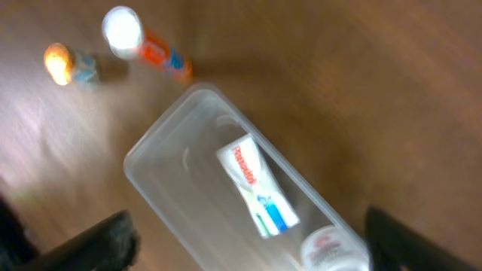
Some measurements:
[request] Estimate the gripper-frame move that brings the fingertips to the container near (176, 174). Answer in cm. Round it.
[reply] 9 centimetres left, 13 centimetres down, 23 centimetres forward
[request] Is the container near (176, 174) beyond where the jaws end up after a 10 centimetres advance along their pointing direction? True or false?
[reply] True
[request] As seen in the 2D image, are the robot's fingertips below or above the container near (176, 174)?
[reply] Below
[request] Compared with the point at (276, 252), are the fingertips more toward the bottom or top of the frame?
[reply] Top
